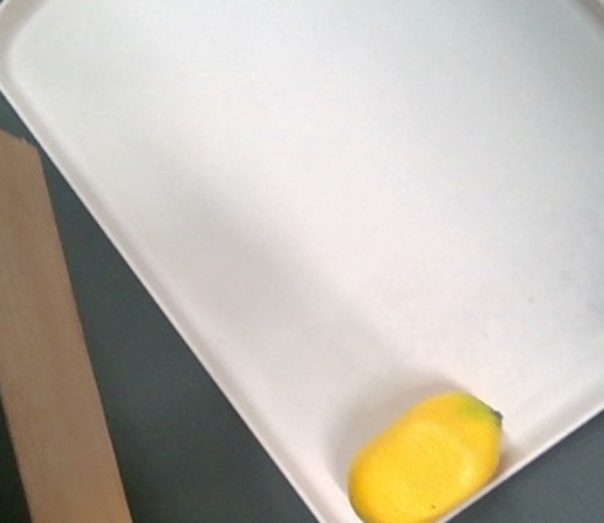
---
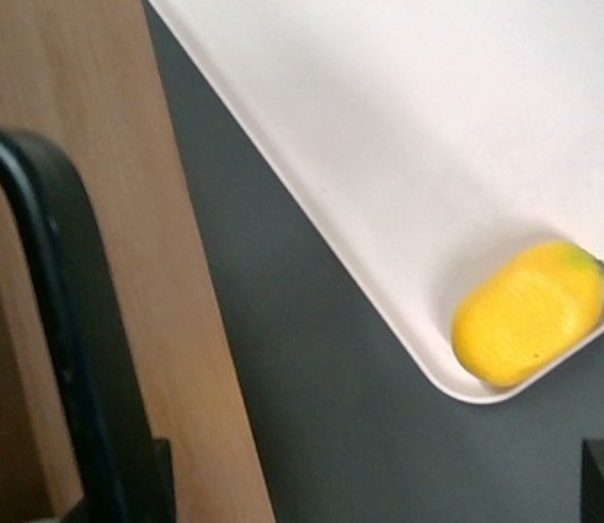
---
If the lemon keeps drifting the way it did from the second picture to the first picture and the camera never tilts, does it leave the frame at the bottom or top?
bottom
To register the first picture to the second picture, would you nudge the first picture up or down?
up
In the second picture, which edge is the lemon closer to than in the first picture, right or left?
right
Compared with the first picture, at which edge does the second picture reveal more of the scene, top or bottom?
bottom
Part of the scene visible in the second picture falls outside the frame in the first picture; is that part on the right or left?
left
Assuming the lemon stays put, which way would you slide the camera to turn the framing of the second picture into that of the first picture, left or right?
right
